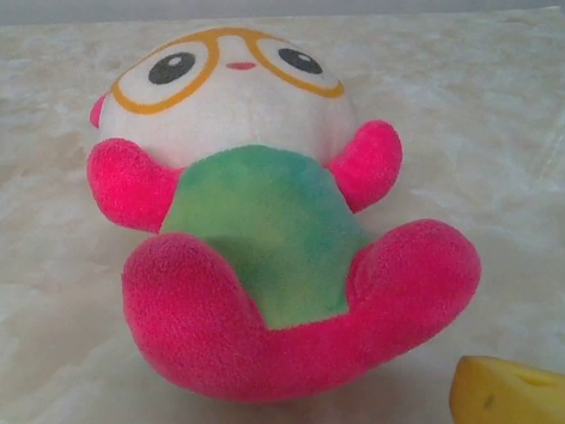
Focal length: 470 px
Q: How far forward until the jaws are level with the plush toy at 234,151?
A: 103 millimeters.
